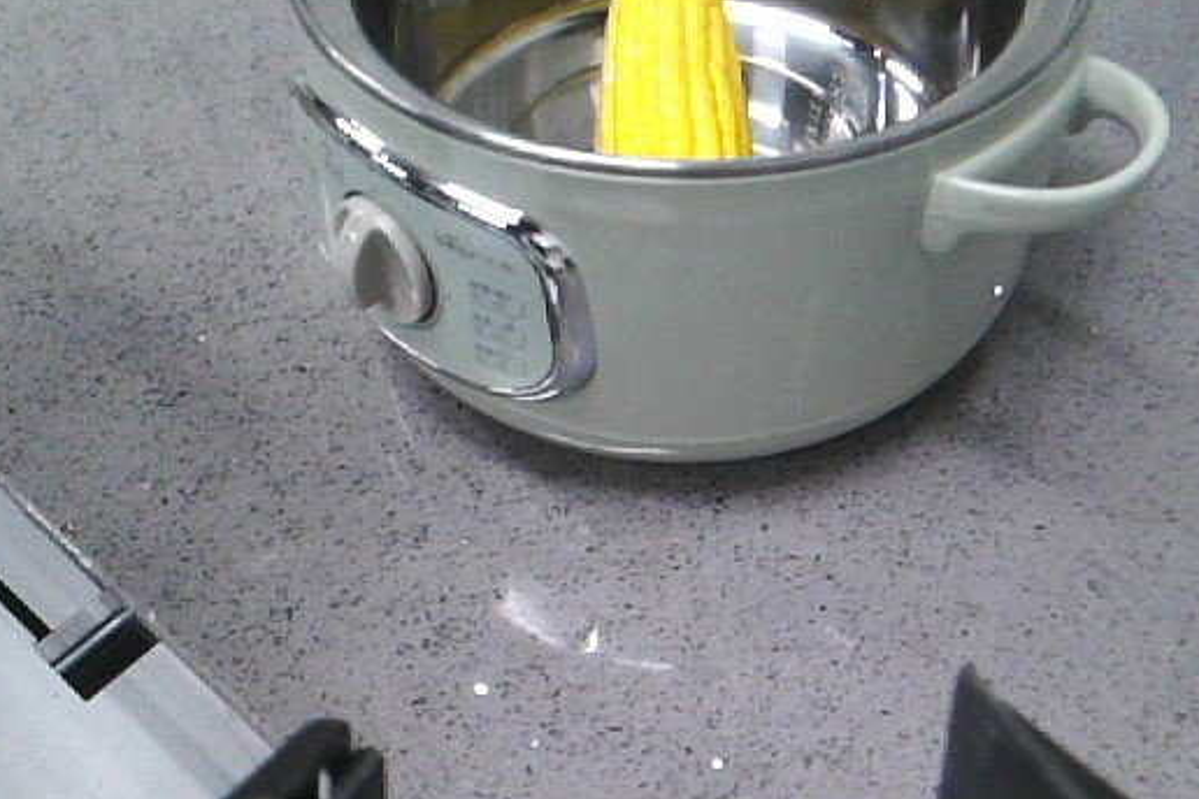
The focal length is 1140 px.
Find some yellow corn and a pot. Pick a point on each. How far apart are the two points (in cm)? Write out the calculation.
Yellow corn: at (670, 73), depth ≈ 36.6 cm
Pot: at (637, 310), depth ≈ 30.5 cm
Difference across the image ≈ 8.5 cm
Depth difference = 36.6 − 30.5 = 6.1 cm
Distance = √(difference across the image² + depth difference²) = √(8.5² + 6.1²) = 10.5 cm
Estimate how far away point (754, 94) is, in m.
0.443
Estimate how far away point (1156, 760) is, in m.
0.324
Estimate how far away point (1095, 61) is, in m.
0.319
